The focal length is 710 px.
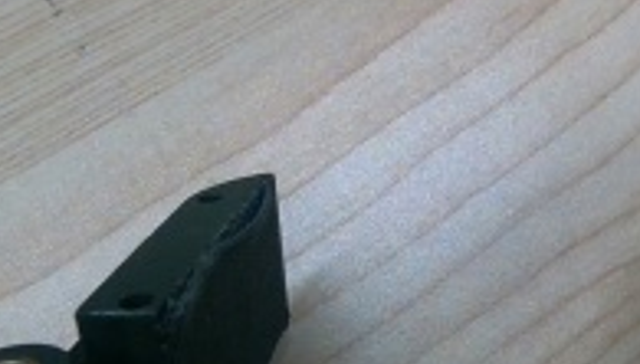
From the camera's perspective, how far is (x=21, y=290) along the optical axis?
0.374 feet

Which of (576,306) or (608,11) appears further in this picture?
(608,11)

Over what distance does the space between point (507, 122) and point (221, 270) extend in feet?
0.200

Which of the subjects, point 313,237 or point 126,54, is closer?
point 313,237

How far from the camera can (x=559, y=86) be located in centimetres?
11.8

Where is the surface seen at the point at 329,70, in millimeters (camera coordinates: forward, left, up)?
(127, -2, 19)

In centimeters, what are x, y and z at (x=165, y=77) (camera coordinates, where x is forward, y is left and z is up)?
(13.1, 2.5, 1.8)

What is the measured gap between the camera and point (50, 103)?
13.2 centimetres

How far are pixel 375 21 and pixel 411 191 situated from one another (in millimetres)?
36

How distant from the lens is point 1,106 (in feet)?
0.435

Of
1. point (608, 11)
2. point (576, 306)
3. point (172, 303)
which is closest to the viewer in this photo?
point (172, 303)

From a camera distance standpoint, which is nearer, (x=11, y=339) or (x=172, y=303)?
(x=172, y=303)

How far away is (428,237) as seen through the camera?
108 mm

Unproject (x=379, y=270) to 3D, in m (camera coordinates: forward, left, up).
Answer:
(0.106, -0.009, -0.013)

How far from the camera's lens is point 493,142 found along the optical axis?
11.5cm

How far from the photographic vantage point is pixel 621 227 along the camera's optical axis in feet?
0.339

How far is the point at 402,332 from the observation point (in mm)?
101

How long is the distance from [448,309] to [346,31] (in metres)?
0.056

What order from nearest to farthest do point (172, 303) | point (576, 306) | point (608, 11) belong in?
point (172, 303) < point (576, 306) < point (608, 11)

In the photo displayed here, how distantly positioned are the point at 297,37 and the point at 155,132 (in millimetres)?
29

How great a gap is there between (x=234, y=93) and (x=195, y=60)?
1.0cm

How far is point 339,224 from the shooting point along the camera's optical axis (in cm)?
11.1
